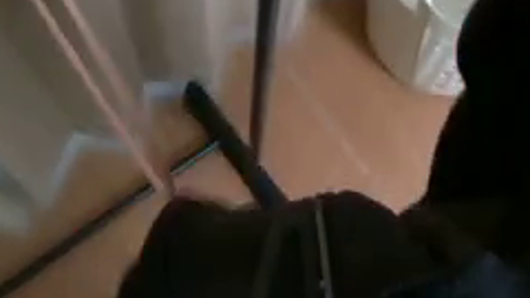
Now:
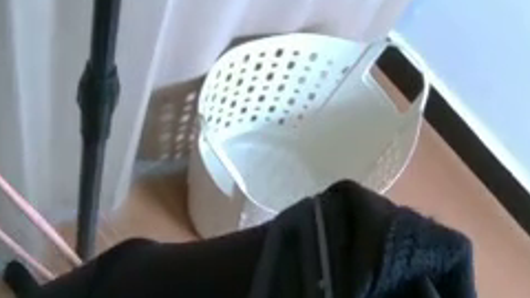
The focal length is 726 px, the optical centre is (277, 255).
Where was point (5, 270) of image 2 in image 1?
[185, 92]
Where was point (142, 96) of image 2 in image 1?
out of view
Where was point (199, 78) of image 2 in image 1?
out of view
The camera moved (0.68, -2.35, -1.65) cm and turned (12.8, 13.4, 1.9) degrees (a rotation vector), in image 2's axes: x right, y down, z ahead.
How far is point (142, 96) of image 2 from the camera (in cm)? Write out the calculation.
In image 1: out of view, so can't triangulate
Depth ≈ 111.3 cm
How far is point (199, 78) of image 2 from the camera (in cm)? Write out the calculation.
In image 1: out of view, so can't triangulate
Depth ≈ 131.7 cm
